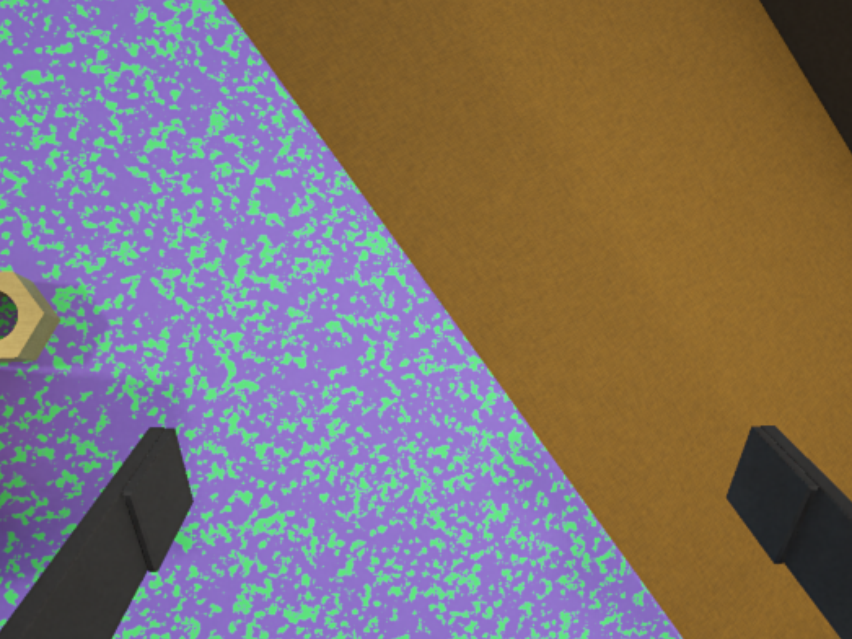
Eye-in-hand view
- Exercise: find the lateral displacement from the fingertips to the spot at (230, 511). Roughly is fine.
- left 3 inches
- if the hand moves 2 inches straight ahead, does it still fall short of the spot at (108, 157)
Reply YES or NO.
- YES
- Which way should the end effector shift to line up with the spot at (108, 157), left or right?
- left
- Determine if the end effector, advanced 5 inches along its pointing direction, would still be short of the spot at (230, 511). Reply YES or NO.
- NO
